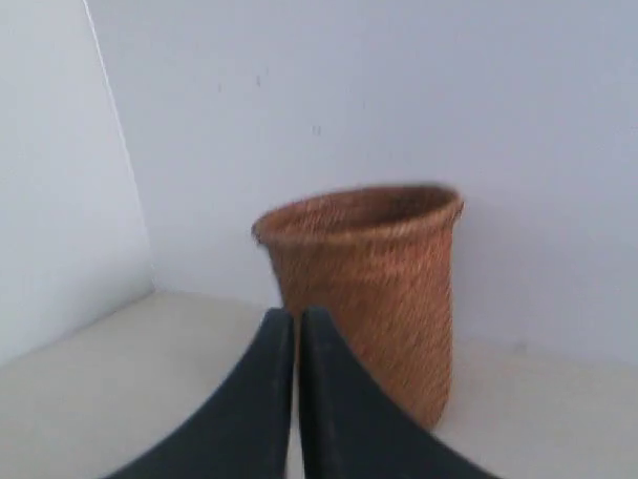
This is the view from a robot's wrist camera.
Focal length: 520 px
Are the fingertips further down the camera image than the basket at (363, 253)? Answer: yes
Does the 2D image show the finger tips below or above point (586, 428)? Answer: above
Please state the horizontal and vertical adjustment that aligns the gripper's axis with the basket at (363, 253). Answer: right: 0.070 metres, down: 0.160 metres
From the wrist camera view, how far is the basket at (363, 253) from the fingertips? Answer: 0.420 metres
